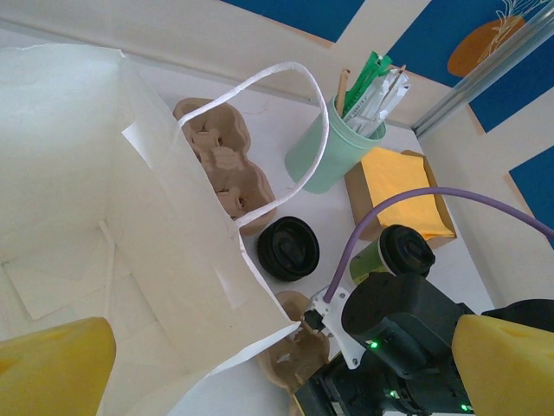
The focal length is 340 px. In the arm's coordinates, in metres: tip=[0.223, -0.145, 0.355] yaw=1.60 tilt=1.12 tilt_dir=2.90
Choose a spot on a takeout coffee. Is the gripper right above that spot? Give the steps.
Takeout coffee: at (400, 253)
Spot straight below the gripper: (124, 411)
Gap right in the image ≈ 0.301 m
Gap up in the image ≈ 0.188 m
Image right, in the arm's axes = (cos(yaw), sin(yaw)) = (cos(1.60), sin(1.60)) = (-0.029, 1.000)
Image up, in the arm's axes = (-sin(yaw), cos(yaw)) = (-1.000, -0.029)
Move = gap right × image right + gap up × image up = 0.301 × (-0.029, 1.000) + 0.188 × (-1.000, -0.029) = (-0.197, 0.296) m
New position = tip + move = (0.223, -0.145) + (-0.197, 0.296) = (0.026, 0.151) m
Distance to move = √((-0.197)² + 0.296²) = 0.356 m
Lined up (within 0.02 m)? 0.356 ≥ 0.02, so no
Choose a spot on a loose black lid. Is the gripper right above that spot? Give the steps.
Loose black lid: at (289, 250)
Spot straight below the gripper: (124, 411)
Gap right in the image ≈ 0.177 m
Gap up in the image ≈ 0.209 m
Image right, in the arm's axes = (cos(yaw), sin(yaw)) = (cos(1.60), sin(1.60)) = (-0.029, 1.000)
Image up, in the arm's axes = (-sin(yaw), cos(yaw)) = (-1.000, -0.029)
Move = gap right × image right + gap up × image up = 0.177 × (-0.029, 1.000) + 0.209 × (-1.000, -0.029) = (-0.214, 0.171) m
New position = tip + move = (0.223, -0.145) + (-0.214, 0.171) = (0.009, 0.026) m
Distance to move = √((-0.214)² + 0.171²) = 0.274 m
Lined up (within 0.02 m)? 0.274 ≥ 0.02, so no
